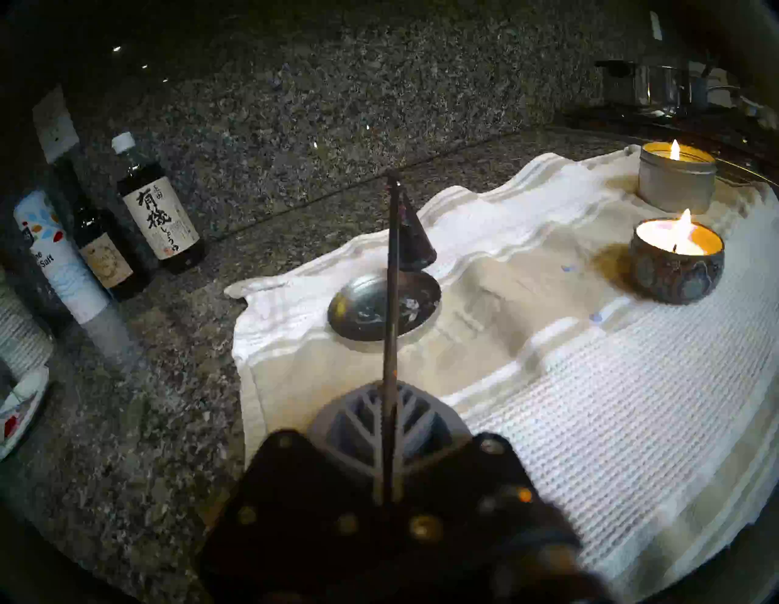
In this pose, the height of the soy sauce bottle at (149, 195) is 18 centimetres.
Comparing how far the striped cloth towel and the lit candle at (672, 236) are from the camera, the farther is the lit candle.
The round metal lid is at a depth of 22 centimetres.
